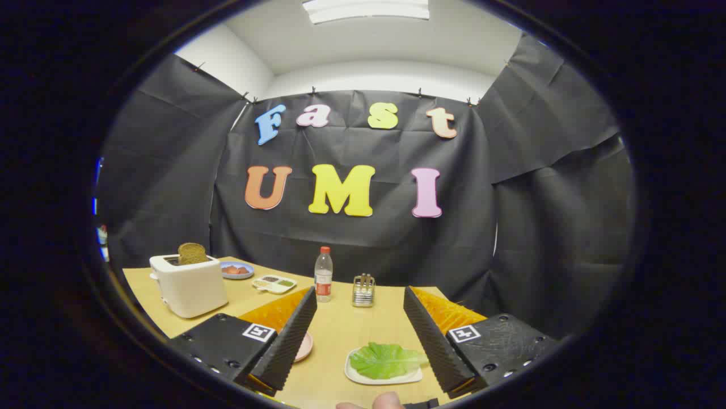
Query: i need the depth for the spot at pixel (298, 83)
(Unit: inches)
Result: 43.5 inches
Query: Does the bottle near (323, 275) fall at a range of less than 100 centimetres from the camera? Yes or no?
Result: yes
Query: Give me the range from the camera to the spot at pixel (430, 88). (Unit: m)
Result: 1.048 metres
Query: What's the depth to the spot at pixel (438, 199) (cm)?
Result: 95.5 centimetres
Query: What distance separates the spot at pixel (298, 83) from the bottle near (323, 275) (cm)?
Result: 163.7 centimetres
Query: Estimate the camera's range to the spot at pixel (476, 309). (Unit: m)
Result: 0.797 metres
